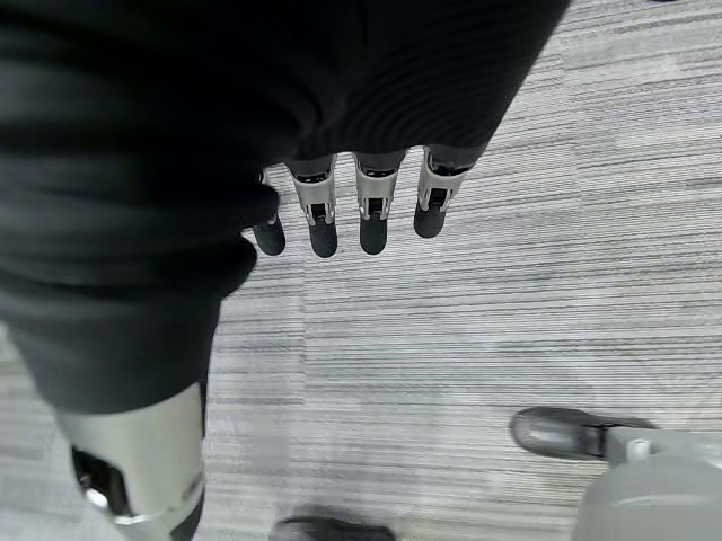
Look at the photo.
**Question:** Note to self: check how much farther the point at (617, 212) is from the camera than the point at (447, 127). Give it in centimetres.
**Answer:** 44.8 cm

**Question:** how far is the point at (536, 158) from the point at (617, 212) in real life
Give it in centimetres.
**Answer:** 14.3 cm

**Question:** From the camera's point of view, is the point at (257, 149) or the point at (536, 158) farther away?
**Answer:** The point at (536, 158)

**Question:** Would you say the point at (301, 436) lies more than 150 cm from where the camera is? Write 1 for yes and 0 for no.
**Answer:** 0

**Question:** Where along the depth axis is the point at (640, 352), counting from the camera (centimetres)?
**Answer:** 50.7 cm

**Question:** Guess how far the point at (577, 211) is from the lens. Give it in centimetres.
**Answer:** 54.4 cm

